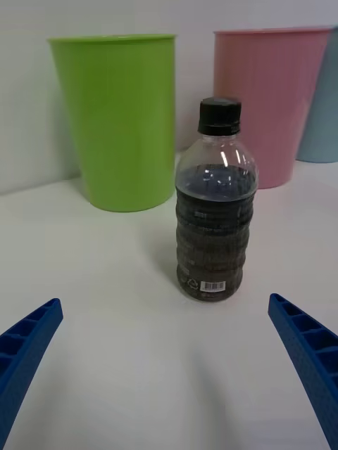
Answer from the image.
**Estimate the bottle's real width, not how big it looks in the image. (Unit: mm) Return JSON.**
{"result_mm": 63}

